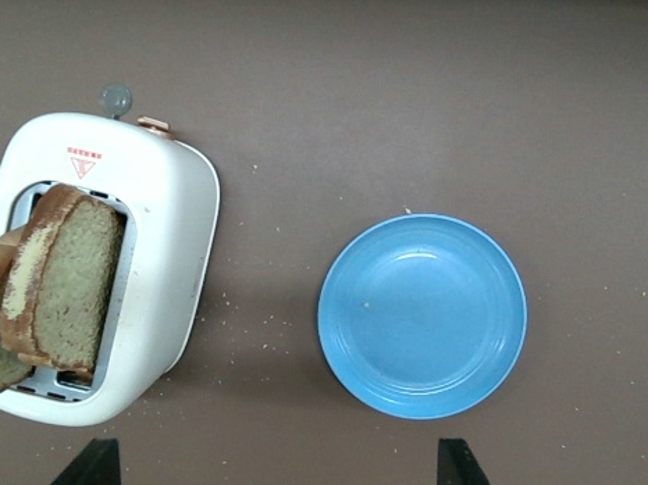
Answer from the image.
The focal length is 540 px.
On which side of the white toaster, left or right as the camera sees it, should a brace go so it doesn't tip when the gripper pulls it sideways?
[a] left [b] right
b
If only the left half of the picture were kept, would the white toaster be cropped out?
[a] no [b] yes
a
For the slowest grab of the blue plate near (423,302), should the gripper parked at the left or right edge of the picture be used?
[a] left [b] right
a
